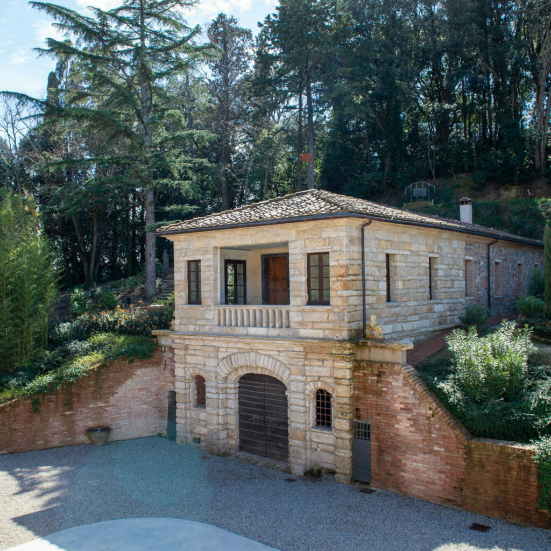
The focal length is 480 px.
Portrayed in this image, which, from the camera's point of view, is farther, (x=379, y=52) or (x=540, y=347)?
(x=379, y=52)

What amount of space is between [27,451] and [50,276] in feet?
21.8

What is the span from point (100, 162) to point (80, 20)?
6484mm

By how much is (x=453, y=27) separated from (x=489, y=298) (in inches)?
946

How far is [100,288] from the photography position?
1176 inches

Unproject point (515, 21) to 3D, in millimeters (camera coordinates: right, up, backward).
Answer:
(16727, 17740, -33562)

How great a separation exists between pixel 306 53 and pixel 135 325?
797 inches

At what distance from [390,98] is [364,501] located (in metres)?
31.2

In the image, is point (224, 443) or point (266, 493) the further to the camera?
point (224, 443)

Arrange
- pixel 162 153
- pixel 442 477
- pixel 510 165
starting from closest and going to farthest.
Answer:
pixel 442 477, pixel 162 153, pixel 510 165

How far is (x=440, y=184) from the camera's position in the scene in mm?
36500

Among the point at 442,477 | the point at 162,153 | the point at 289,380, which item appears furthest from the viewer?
the point at 162,153

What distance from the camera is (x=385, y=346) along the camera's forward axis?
455 inches

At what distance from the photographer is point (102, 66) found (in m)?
23.6

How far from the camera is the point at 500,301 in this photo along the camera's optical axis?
2036 centimetres

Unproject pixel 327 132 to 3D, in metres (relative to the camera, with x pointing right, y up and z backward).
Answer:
(3.80, 10.44, -35.16)

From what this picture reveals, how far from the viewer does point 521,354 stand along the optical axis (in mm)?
11344

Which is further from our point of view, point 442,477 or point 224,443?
point 224,443

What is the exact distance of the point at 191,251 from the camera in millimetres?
15750

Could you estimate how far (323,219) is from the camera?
12.3 metres

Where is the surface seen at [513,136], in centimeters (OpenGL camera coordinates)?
(1608, 938, -3256)

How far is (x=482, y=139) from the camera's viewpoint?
36062mm

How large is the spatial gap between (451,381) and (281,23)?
27193mm
